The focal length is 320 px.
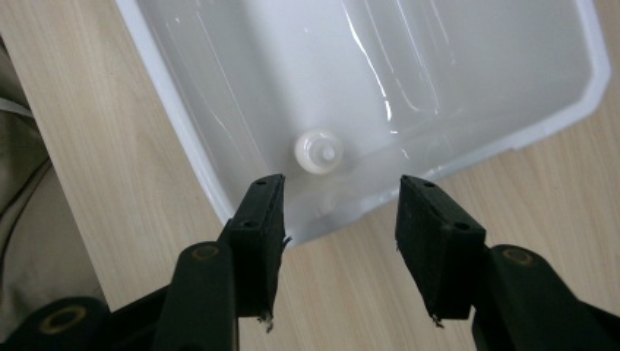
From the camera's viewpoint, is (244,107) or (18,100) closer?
(244,107)

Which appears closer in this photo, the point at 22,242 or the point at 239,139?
the point at 239,139

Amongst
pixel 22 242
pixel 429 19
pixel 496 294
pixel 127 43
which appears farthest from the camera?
pixel 22 242

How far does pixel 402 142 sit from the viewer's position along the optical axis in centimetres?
26.1

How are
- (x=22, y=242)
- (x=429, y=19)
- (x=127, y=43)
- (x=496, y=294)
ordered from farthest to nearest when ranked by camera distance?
(x=22, y=242) → (x=429, y=19) → (x=127, y=43) → (x=496, y=294)

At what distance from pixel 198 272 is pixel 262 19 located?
230mm

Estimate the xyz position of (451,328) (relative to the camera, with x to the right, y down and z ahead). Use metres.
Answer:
(0.128, 0.136, 0.283)

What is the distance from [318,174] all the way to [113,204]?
0.160 m

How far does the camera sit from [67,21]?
23.1cm

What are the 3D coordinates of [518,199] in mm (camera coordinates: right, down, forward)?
(185, 20, 278)

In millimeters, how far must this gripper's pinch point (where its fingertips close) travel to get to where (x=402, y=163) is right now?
159

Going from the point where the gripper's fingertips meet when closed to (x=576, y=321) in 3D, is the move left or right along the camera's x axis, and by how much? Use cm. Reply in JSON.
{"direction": "right", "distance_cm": 3.4}

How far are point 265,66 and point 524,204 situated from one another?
252mm

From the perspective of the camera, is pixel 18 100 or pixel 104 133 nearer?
pixel 104 133

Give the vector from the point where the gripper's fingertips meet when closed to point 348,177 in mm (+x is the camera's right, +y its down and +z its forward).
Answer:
(23, -7, 144)

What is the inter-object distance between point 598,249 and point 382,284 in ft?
0.674

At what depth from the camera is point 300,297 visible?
0.265 metres

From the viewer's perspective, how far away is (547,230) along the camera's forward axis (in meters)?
0.283

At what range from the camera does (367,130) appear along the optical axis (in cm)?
25.9

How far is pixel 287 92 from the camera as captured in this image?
25.1cm

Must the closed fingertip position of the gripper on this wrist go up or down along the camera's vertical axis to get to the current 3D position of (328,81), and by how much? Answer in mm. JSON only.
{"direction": "up", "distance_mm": 84}

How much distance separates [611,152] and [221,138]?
1.129 ft

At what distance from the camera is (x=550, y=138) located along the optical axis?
0.277 metres

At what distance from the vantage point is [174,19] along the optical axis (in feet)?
0.779

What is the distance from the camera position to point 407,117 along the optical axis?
0.857 ft

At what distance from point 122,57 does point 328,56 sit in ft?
0.513

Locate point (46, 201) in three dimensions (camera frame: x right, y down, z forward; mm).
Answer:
(-278, 26, 333)
